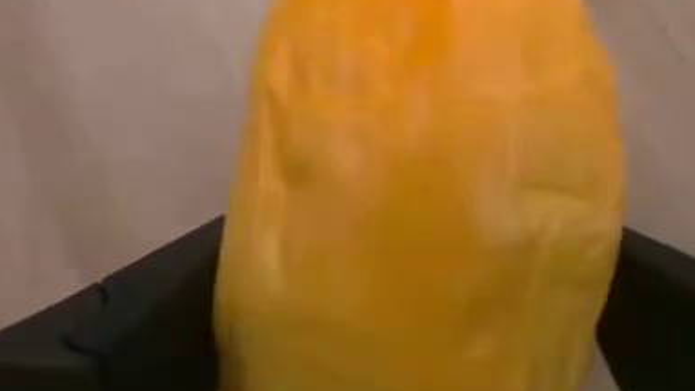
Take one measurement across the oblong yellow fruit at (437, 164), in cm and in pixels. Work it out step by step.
Real size ≈ 5.0 cm
Endpoints: (241, 164), (623, 164)
Apparent size = 623 - 241 = 382 px
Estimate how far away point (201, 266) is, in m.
0.082
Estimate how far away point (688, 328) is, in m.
0.075
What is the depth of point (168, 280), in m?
0.076
